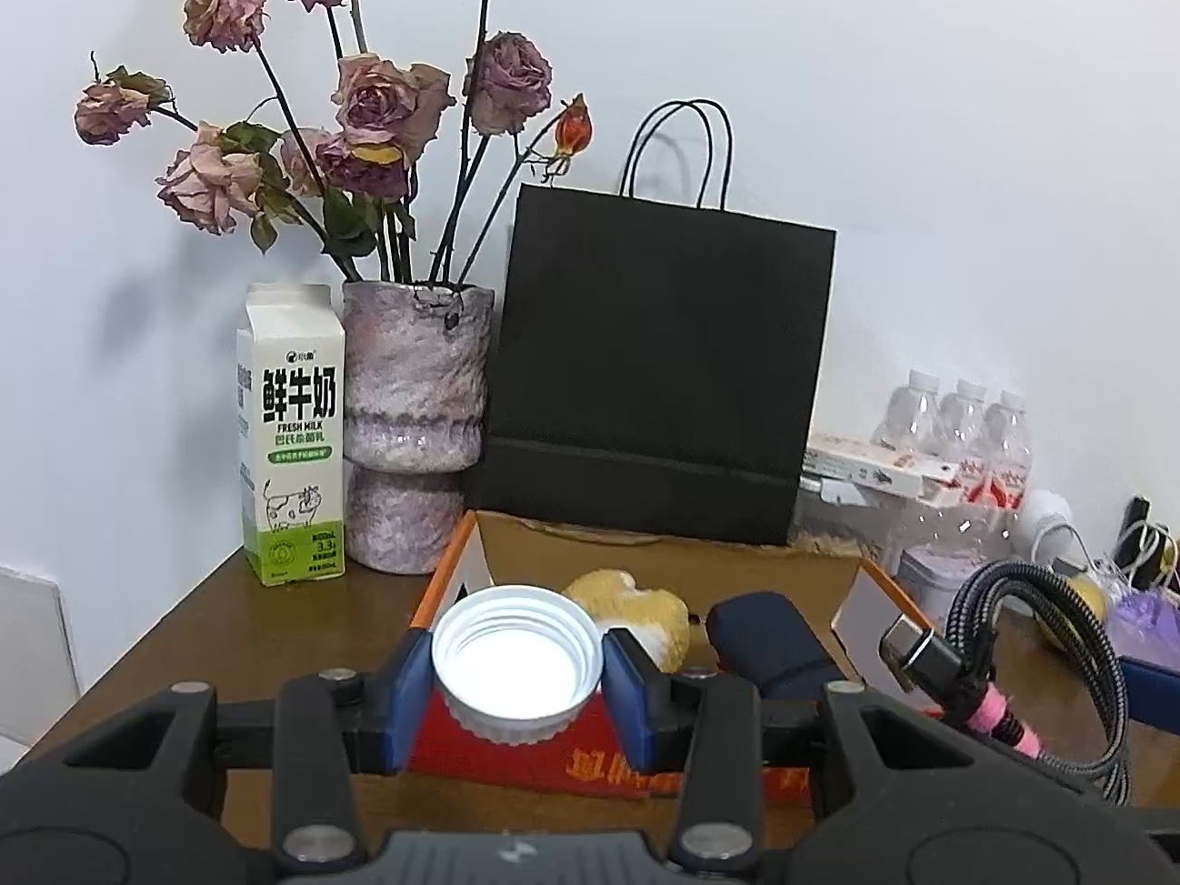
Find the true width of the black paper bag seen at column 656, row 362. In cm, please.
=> 25 cm.
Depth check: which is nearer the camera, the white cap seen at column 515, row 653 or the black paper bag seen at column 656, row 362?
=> The white cap.
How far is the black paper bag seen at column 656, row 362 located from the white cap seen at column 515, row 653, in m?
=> 0.40 m.
